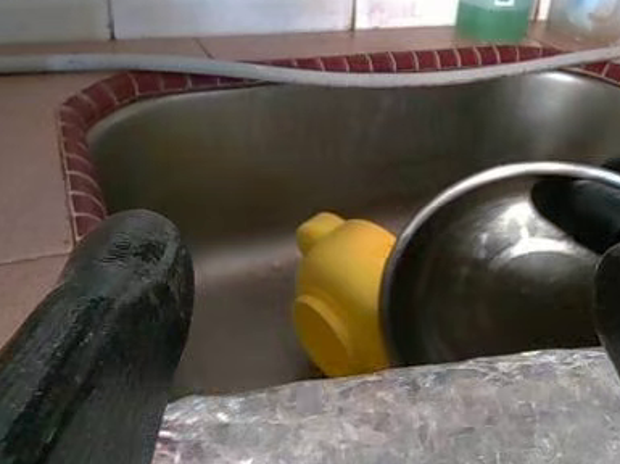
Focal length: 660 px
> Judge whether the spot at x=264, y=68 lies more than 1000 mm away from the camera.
No.
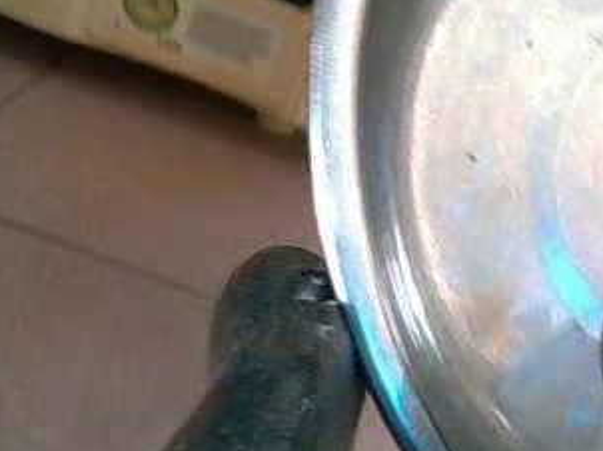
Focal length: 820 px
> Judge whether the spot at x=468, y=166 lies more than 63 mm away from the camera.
Yes.
